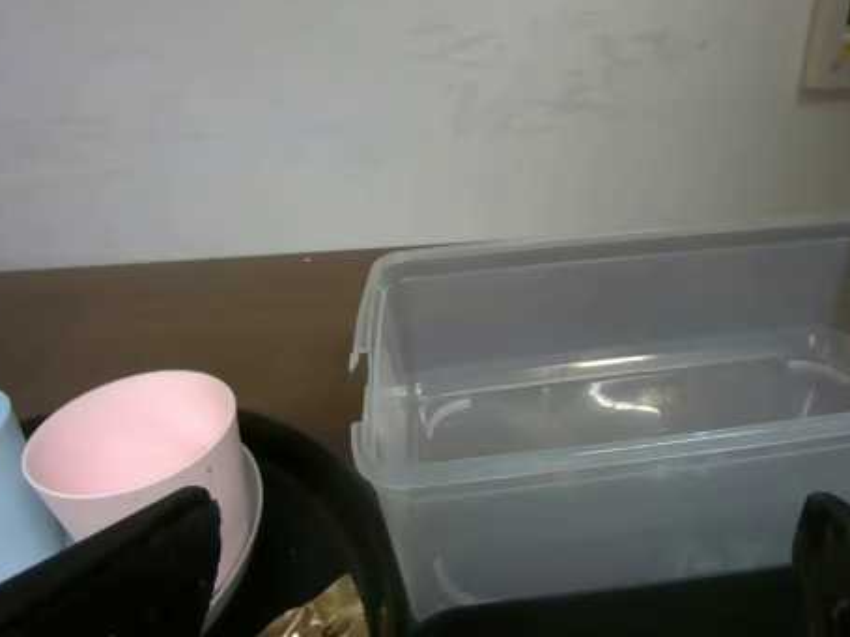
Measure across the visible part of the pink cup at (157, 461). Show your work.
True size ~ 8.2 cm
Endpoints: (41, 426), (245, 489)
Apparent size = sqrt((245 - 41)**2 + (489 - 426)**2) = 214 px
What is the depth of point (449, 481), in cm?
20.0
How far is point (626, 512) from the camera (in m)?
0.227
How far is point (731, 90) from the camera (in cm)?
58.4
